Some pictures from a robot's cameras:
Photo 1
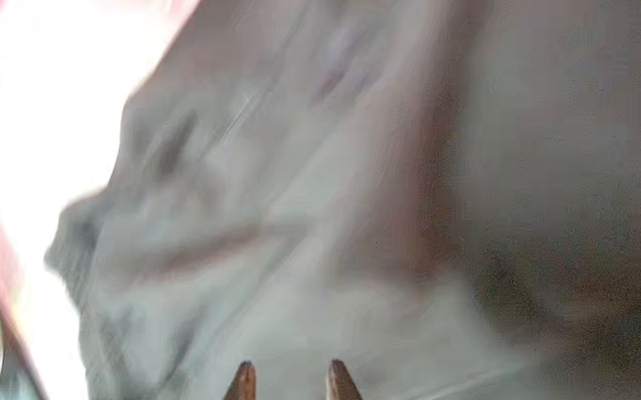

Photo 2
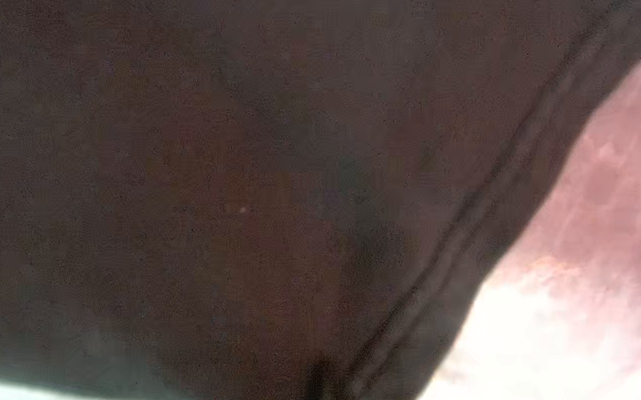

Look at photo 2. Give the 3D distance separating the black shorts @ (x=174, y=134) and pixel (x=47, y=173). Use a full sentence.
The real-world distance between the black shorts @ (x=174, y=134) and pixel (x=47, y=173) is approximately 0.025 m.
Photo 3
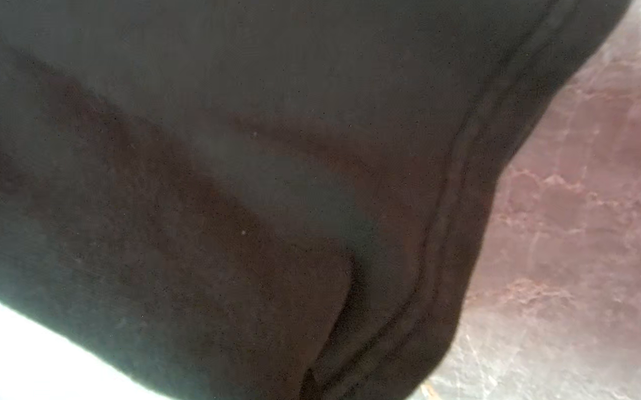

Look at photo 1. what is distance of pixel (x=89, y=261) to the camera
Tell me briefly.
The depth at pixel (x=89, y=261) is 0.266 m.
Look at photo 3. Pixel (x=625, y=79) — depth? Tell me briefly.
The distance from the camera to pixel (x=625, y=79) is 0.137 m.
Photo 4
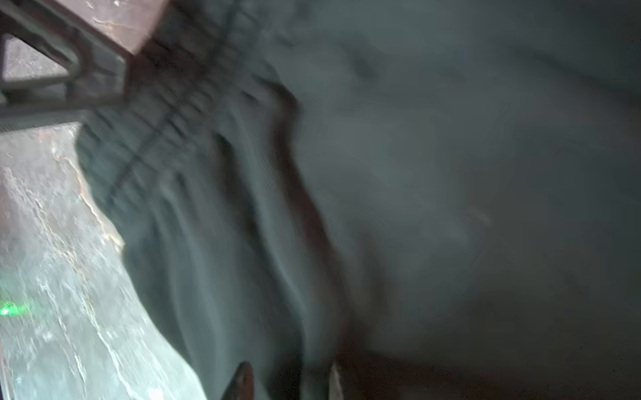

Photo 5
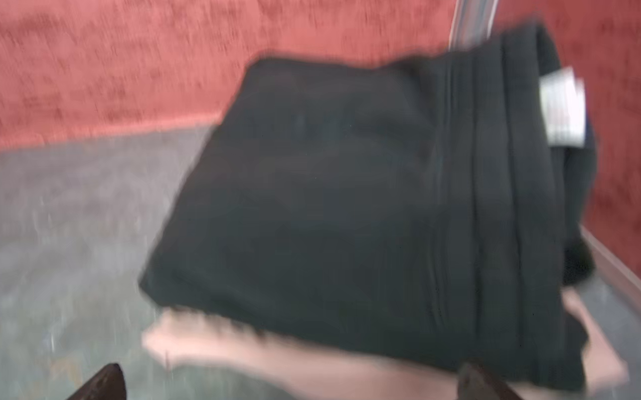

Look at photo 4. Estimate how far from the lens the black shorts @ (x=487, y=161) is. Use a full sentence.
The estimated depth of the black shorts @ (x=487, y=161) from the camera is 0.089 m.
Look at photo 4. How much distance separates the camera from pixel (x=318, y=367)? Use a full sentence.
From where the picture was taken, pixel (x=318, y=367) is about 0.096 m away.
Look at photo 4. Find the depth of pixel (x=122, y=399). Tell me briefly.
The camera sees pixel (x=122, y=399) at a depth of 0.183 m.
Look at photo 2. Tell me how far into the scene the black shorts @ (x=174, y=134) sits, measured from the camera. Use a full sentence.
The black shorts @ (x=174, y=134) appear at a camera distance of 0.068 m.
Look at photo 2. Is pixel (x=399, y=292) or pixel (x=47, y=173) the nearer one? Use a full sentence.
For pixel (x=399, y=292) versus pixel (x=47, y=173), closer to the camera is pixel (x=47, y=173).
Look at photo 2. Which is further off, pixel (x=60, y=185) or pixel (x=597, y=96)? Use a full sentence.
Of pixel (x=60, y=185) and pixel (x=597, y=96), the one farther from the camera is pixel (x=597, y=96).
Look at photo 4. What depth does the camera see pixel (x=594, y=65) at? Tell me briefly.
Pixel (x=594, y=65) is at a depth of 0.084 m.
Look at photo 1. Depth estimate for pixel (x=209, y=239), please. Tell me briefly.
Along the camera's viewing axis, pixel (x=209, y=239) is 0.221 m out.
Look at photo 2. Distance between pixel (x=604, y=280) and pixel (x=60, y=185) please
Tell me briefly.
The Euclidean distance from pixel (x=604, y=280) to pixel (x=60, y=185) measures 0.185 m.
